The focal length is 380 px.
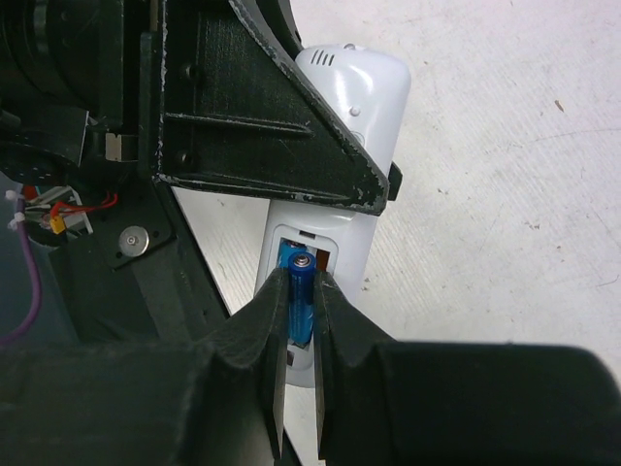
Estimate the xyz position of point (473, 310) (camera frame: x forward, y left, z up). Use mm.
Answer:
(314, -136, -65)

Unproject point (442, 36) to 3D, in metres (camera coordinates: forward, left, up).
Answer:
(0.363, -0.129, 0.187)

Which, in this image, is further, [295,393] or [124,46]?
[295,393]

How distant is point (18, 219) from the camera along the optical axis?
0.37 meters

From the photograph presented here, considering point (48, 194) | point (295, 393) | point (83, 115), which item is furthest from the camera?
point (48, 194)

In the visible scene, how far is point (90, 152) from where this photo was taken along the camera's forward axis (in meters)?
0.31

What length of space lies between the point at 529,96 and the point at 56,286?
1.552 ft

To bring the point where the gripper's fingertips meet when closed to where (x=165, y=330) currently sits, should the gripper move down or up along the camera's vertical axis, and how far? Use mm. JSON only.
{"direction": "down", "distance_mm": 70}

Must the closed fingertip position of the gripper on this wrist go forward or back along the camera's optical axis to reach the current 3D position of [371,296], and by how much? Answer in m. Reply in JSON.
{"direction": "forward", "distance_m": 0.177}

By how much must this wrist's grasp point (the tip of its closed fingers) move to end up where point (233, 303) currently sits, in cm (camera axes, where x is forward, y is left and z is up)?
(19.0, 6.4, -4.5)

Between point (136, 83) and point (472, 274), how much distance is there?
286mm

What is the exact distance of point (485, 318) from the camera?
0.31 meters

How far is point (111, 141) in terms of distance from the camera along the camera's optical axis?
0.13 meters

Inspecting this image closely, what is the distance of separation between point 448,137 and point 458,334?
6.79 inches

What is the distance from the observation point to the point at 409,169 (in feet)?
1.12

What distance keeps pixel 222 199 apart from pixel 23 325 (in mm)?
221

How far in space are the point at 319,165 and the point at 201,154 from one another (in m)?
0.04

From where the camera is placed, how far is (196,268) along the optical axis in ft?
1.15

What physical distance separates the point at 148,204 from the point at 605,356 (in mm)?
407

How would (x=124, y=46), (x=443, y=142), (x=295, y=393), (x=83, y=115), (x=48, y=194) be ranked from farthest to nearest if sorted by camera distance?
(x=48, y=194) > (x=443, y=142) > (x=295, y=393) > (x=83, y=115) > (x=124, y=46)

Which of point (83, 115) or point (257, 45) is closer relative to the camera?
point (257, 45)

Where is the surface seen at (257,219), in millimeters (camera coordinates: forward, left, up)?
(351, 47, 11)

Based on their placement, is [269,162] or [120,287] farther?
[120,287]

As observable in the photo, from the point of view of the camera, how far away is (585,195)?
320 mm

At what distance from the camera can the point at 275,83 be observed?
0.426 ft

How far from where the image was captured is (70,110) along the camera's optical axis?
0.841 feet

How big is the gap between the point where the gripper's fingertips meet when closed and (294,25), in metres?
0.11
